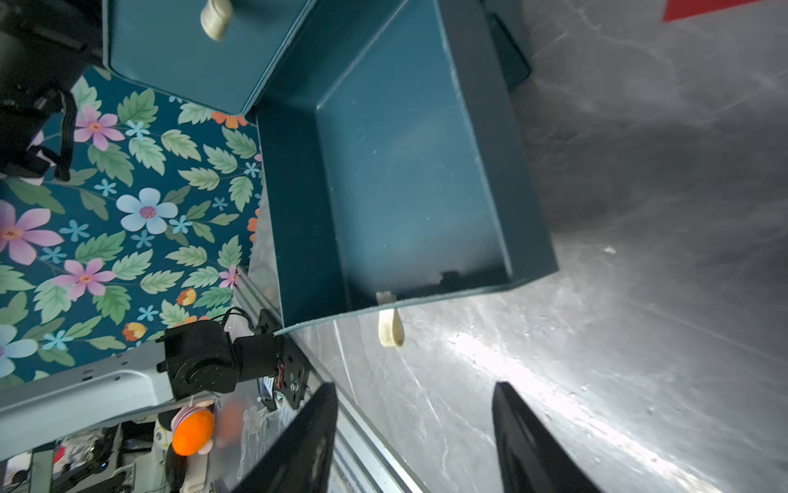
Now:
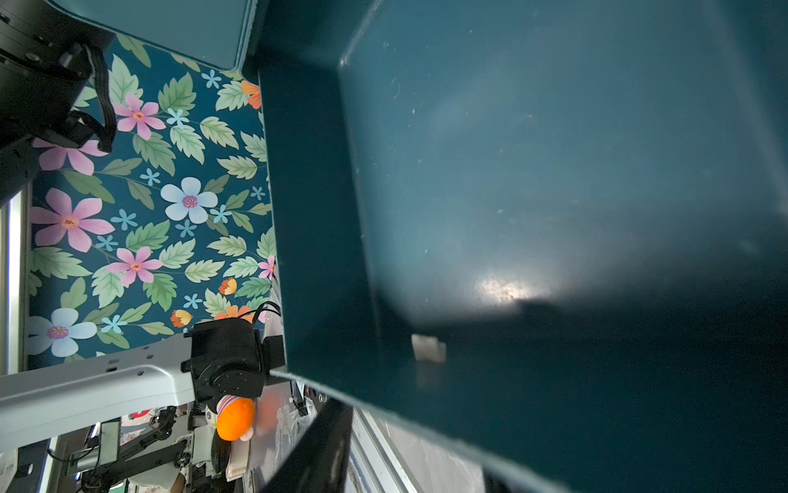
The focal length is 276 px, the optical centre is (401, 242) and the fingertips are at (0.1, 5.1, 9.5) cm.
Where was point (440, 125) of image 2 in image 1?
[392, 158]
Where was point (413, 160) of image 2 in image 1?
[374, 182]
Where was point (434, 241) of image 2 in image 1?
[390, 238]
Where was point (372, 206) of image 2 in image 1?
[344, 219]
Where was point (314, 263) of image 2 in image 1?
[303, 260]
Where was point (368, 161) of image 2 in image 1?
[340, 182]
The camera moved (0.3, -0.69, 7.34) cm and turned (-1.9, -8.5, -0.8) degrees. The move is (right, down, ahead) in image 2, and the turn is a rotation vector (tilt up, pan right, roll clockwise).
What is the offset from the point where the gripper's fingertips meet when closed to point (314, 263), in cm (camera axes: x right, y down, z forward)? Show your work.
Same point in image 1: (303, 260)
Lens distortion: small
Without the rotation = (303, 260) rotated by (1.9, 8.5, 0.8) degrees = (347, 249)
Disparity in x = 347 - 314 = 33 px
Pixels from centre = 347 - 401 = -54 px
Depth = (focal length * move right - pixels from centre * move ahead) / disparity = (276 * 0.3 - (-54) * 7.34) / 33 = (82.8 - (-396.36)) / 33 = 479.16 / 33 = 14.5 cm
Right of the camera = (x - centre x) * depth / focal length = (314 - 401) * 14.5 / 276 = -4.6 cm
Down from the camera = (y - centre y) * depth / focal length = (263 - 242) * 14.5 / 276 = 1.1 cm
Offset = (right, down, depth) - fingertips = (-4.6, 1.1, 14.5) - (0.1, 5.1, 9.5) = (-4.7, -4.0, 5.0) cm
Between the fingers? no
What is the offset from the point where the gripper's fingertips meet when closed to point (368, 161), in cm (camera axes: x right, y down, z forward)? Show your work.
Same point in image 1: (340, 182)
Lens distortion: small
Without the rotation = (340, 182) rotated by (1.9, 8.5, 0.8) degrees = (382, 173)
Disparity in x = 382 - 368 = 14 px
Pixels from centre = 382 - 401 = -19 px
Depth = (focal length * move right - pixels from centre * move ahead) / disparity = (276 * 0.3 - (-19) * 7.34) / 14 = (82.8 - (-139.46)) / 14 = 222.26 / 14 = 15.9 cm
Right of the camera: about -1.9 cm
Down from the camera: about -4.3 cm
Offset = (right, down, depth) - fingertips = (-1.9, -4.3, 15.9) - (0.1, 5.1, 9.5) = (-2.0, -9.4, 6.4) cm
Between the fingers? no
